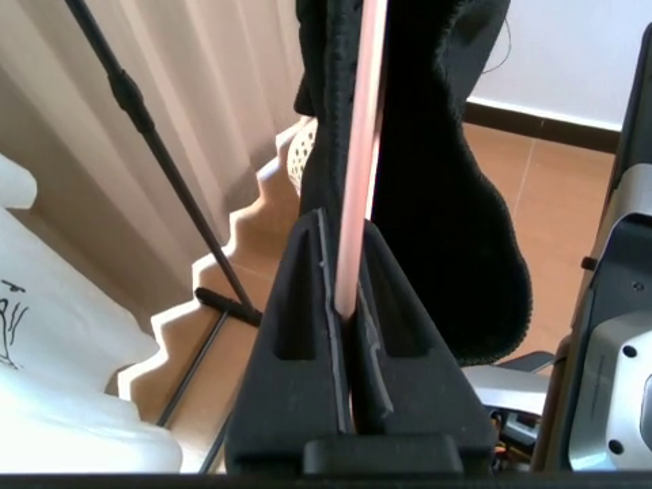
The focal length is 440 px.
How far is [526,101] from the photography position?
143.7 centimetres

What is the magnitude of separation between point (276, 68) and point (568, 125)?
938mm

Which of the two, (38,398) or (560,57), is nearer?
(38,398)

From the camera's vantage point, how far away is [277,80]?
130.2 centimetres

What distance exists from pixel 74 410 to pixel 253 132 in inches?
35.39

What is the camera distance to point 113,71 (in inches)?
21.34

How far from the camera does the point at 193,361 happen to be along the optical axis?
3.920ft

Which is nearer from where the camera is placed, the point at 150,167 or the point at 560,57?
the point at 150,167

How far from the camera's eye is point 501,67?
4.509 feet

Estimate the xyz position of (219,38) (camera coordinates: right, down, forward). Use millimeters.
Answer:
(-244, -470, 989)

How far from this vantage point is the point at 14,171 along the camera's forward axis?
58.3 cm

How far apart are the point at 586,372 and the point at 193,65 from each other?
3.017ft

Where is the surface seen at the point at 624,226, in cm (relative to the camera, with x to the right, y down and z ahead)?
(22.7, -1.4, 35.0)

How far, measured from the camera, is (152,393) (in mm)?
1148

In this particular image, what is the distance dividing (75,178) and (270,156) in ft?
2.385

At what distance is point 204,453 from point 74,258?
0.580 meters

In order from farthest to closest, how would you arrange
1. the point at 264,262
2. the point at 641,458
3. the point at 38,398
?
the point at 264,262
the point at 38,398
the point at 641,458

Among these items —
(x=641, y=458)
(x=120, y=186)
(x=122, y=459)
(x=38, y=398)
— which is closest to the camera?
(x=641, y=458)

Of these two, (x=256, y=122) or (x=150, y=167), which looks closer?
(x=150, y=167)

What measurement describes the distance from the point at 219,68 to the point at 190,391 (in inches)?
32.57

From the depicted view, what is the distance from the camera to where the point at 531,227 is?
1374 mm

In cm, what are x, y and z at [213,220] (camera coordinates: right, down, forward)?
(-32.0, -6.9, 123.5)

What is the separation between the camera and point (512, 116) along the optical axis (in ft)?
4.925
